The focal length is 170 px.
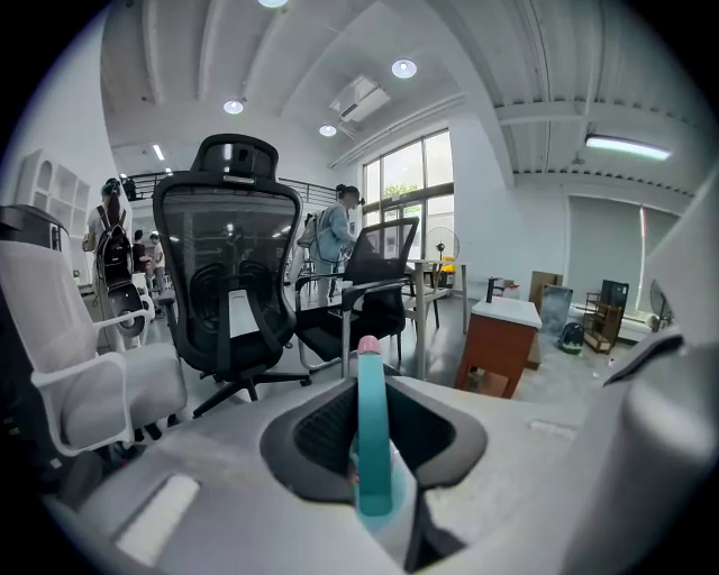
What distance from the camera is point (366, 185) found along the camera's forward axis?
5.02m

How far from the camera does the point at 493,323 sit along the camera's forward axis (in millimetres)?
825

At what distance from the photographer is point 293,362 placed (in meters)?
1.12

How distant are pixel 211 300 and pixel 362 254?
2.613ft

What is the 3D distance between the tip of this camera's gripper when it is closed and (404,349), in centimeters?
139.6

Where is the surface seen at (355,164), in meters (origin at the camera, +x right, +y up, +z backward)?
(-0.253, 4.190, -4.875)

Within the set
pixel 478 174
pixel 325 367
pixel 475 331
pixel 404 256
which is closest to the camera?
pixel 404 256

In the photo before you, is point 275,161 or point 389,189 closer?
point 275,161

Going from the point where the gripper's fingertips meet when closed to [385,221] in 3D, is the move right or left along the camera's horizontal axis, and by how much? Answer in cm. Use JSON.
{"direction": "right", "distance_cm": 12.5}

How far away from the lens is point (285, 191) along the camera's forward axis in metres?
0.52

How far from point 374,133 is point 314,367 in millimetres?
5428

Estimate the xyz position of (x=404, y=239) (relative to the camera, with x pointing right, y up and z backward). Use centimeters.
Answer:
(20.6, 25.0, -80.4)

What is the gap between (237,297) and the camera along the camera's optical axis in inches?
18.93

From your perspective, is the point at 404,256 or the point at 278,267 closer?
the point at 278,267

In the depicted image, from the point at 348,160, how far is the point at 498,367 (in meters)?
6.33

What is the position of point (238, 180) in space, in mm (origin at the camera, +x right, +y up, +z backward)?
(-361, 321, -376)

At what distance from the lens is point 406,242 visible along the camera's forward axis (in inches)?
31.33

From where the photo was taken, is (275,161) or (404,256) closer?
(275,161)

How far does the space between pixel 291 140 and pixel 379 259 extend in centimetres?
591.3

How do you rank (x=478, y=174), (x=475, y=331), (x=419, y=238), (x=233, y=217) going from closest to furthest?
1. (x=233, y=217)
2. (x=475, y=331)
3. (x=478, y=174)
4. (x=419, y=238)

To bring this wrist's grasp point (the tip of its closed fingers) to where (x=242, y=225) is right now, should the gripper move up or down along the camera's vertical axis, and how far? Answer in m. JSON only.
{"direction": "up", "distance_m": 0.266}

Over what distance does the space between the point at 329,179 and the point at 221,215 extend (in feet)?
20.09

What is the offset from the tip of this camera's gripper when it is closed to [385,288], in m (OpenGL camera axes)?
(0.080, 0.063, -0.544)

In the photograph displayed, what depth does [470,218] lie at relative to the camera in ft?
9.93

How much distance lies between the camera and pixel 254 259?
539mm

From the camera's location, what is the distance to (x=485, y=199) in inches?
106.69

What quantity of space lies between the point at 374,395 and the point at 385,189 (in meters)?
5.44
